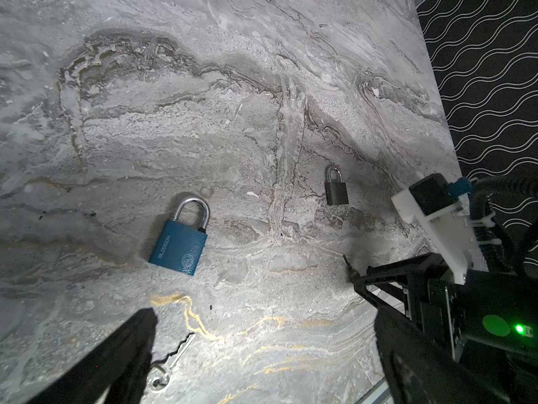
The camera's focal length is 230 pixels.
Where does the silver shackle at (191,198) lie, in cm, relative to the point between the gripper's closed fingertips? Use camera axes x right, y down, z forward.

(-6.8, -4.5, 11.5)

